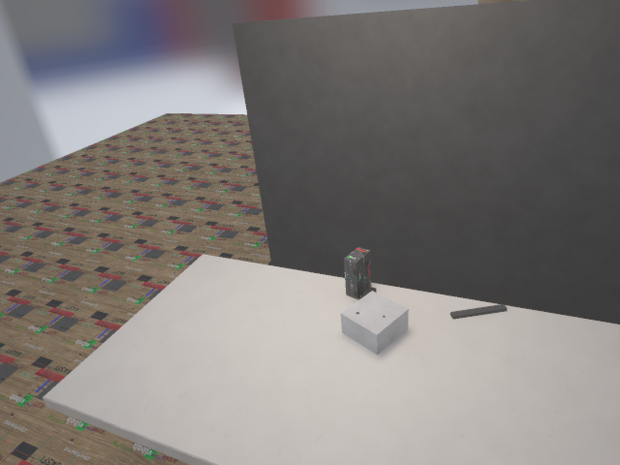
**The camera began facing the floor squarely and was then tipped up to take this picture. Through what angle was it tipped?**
about 61 deg

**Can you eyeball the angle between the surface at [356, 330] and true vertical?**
about 0 deg

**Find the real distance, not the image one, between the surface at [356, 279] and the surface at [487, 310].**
about 0.275 meters

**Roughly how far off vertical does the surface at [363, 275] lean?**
about 0 deg

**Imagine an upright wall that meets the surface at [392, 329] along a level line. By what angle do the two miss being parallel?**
about 1 deg

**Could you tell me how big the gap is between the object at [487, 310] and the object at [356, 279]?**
about 0.187 meters

